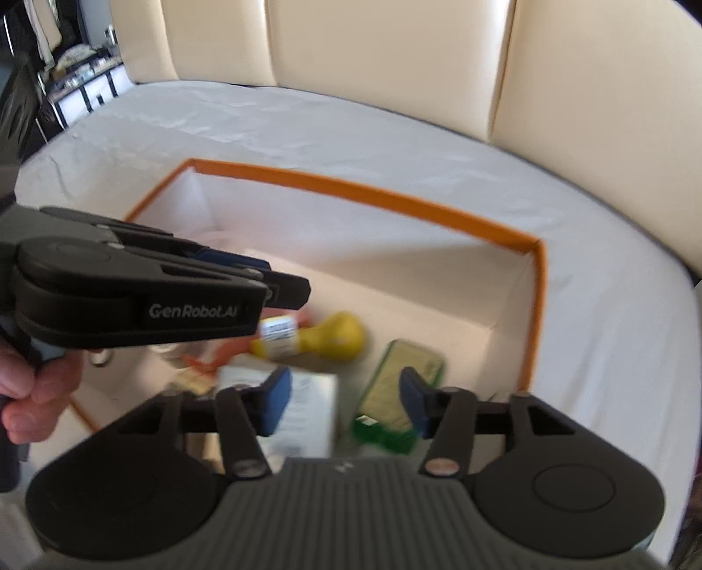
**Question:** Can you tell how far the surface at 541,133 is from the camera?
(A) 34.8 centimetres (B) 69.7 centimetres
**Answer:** (A)

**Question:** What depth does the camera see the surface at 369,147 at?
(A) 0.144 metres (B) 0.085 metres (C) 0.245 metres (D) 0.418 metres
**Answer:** (D)

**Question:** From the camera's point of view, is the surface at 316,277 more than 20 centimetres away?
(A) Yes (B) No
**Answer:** (A)

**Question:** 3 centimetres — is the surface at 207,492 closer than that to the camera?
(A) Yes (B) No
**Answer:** (B)

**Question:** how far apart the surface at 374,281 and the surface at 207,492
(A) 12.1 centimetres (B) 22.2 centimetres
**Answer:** (B)

